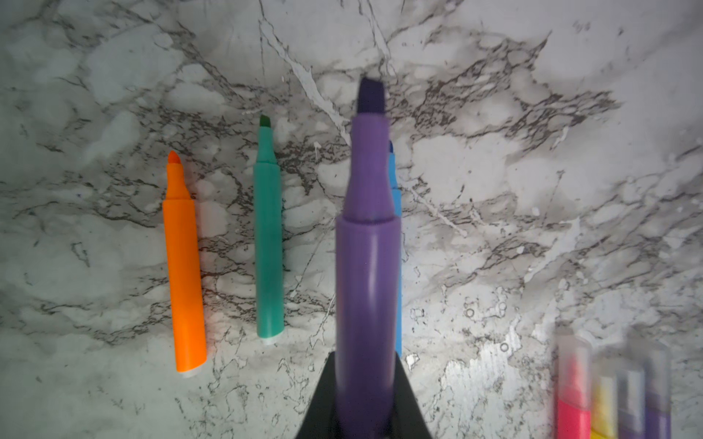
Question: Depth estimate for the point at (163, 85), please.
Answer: Its depth is about 146 millimeters.

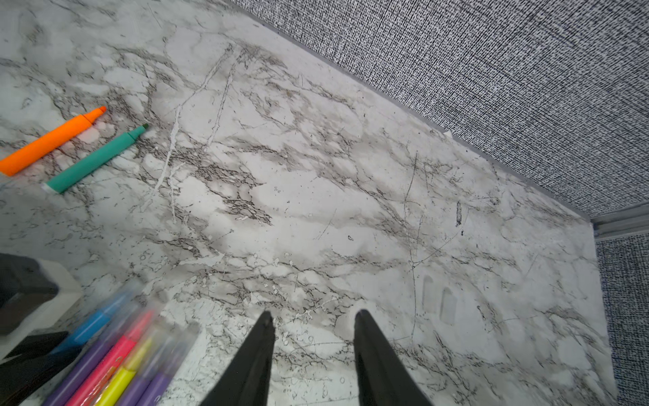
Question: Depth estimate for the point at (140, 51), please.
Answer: Its depth is about 352 millimeters.

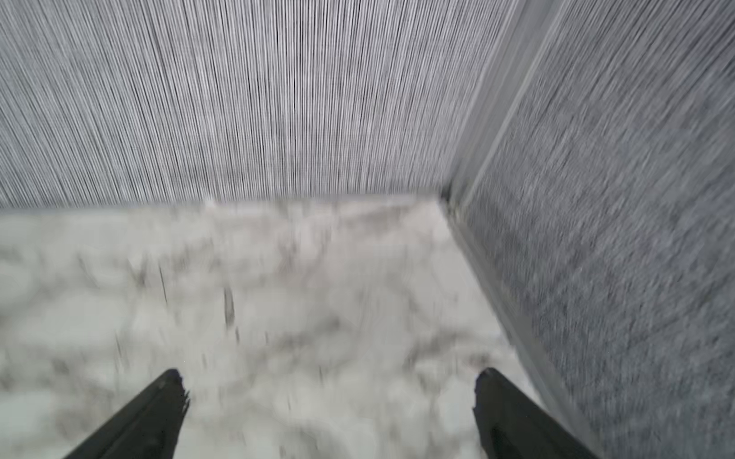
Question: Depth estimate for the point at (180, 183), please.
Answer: Its depth is about 401 millimeters.

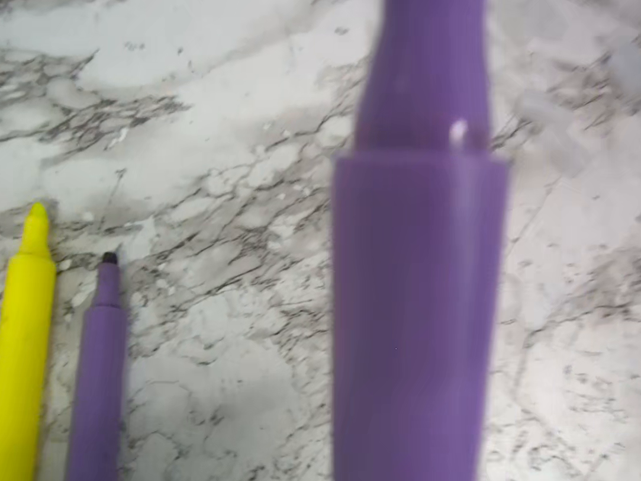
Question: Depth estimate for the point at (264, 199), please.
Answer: Its depth is about 216 millimeters.

